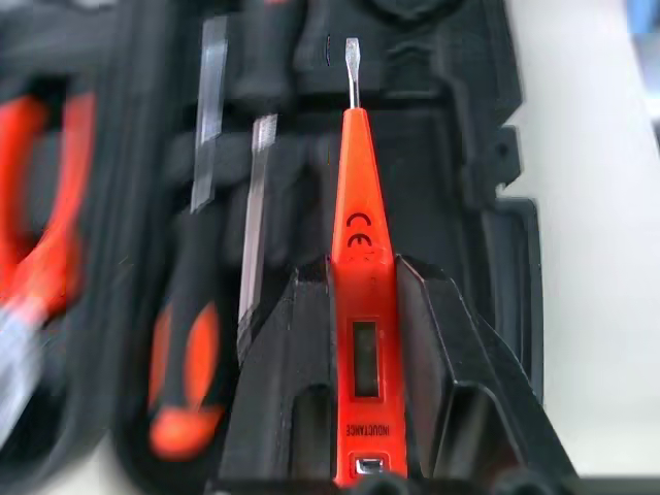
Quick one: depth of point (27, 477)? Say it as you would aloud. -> Thirteen centimetres
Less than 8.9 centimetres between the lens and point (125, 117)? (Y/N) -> N
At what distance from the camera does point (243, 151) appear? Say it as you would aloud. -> Sixteen centimetres
